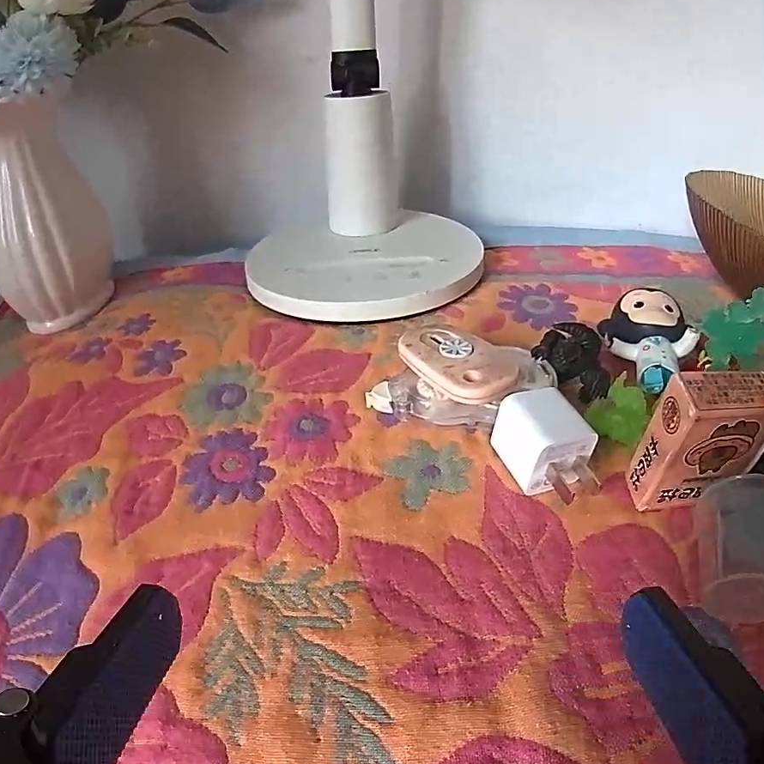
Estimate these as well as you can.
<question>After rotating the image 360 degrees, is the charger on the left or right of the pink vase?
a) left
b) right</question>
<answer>b</answer>
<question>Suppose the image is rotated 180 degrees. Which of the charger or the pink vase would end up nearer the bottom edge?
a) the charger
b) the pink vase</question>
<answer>b</answer>
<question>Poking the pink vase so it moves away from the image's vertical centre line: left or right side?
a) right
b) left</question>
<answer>a</answer>
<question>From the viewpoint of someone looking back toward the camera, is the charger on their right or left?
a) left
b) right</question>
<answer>a</answer>
